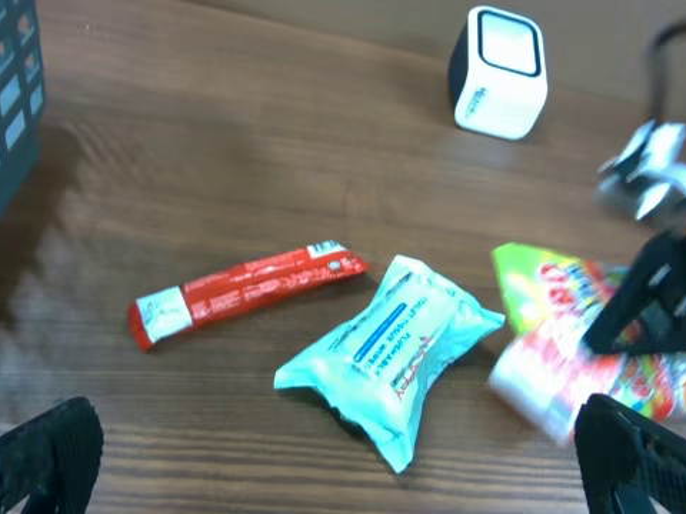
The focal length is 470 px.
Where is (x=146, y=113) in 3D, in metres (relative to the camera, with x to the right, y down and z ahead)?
(-0.168, -0.123, 0.394)

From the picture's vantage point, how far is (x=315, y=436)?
0.813 ft

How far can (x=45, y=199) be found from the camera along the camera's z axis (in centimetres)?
30.7

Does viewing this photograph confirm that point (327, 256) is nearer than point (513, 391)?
No

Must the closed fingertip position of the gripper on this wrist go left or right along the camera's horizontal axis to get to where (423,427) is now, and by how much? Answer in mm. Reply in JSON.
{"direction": "right", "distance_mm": 48}

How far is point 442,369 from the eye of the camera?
0.282 metres

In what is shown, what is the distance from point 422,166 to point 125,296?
284 millimetres

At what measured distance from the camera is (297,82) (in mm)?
486

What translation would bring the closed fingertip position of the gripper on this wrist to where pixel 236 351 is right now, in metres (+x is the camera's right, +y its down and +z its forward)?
(-0.060, 0.021, 0.173)

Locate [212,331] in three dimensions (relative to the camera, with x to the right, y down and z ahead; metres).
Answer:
(-0.077, 0.044, 0.272)

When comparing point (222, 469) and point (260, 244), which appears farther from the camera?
point (260, 244)

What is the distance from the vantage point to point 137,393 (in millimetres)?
240

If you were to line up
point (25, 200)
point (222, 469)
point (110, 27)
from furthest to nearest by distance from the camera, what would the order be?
point (110, 27) → point (25, 200) → point (222, 469)

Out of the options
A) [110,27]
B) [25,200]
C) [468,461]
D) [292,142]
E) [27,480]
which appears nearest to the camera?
[27,480]

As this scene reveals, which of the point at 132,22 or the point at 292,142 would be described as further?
the point at 132,22

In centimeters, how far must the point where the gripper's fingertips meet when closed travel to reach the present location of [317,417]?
17.0

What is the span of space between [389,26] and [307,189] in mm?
323

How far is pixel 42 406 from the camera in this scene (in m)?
0.225

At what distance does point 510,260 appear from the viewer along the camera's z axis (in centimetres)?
36.0

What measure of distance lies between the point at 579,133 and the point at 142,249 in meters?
0.517

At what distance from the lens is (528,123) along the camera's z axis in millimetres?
493

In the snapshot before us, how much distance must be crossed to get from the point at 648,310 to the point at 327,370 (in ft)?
0.637

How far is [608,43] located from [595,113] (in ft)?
0.302

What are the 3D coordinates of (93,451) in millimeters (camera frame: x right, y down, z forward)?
(-49, 39, 91)

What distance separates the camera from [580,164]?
515 mm

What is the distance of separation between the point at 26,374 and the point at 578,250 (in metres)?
0.415

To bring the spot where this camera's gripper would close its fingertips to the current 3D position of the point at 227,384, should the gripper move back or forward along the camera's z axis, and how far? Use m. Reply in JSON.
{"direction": "forward", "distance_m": 0.159}
